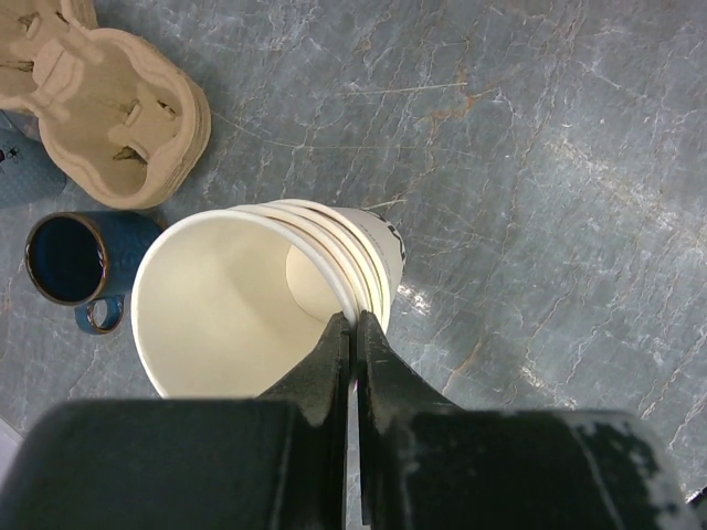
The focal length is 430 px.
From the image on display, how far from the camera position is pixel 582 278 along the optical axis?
0.976 ft

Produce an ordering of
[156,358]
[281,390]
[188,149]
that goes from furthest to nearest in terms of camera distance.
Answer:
[188,149], [156,358], [281,390]

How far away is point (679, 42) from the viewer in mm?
269

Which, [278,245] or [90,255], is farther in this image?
[90,255]

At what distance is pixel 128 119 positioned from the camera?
12.79 inches

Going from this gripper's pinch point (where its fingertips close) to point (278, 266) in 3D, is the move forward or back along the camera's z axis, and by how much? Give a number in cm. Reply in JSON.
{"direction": "forward", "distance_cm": 6.2}

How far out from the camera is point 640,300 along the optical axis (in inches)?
11.50

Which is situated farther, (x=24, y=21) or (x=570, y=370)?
(x=24, y=21)

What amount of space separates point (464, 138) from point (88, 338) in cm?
36.2

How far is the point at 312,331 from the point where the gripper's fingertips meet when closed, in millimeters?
66

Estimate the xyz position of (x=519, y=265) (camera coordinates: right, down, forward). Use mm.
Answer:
(113, -1, 305)

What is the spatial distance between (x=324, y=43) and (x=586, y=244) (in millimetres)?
233

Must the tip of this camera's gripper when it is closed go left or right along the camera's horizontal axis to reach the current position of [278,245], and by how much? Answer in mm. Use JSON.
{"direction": "left", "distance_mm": 37}

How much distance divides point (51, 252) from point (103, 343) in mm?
117

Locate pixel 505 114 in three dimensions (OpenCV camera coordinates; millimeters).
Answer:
(99, -104, 294)

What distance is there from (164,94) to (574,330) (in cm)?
33.1

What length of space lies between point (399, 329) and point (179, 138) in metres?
0.202

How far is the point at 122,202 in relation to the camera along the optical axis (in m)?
0.291

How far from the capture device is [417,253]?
318mm

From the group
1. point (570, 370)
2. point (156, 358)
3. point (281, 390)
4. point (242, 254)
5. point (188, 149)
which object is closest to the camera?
point (281, 390)

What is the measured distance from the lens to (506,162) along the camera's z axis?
0.977 feet

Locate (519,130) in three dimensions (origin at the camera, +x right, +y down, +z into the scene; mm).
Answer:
(109, -92, 294)

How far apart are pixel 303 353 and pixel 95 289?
0.172 meters

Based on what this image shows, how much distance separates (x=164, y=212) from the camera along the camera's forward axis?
0.354m

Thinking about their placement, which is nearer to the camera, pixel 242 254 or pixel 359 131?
pixel 242 254

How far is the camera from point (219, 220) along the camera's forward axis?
0.149 meters

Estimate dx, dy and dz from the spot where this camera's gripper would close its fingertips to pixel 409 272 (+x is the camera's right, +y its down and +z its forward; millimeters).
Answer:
(38, -14, 172)
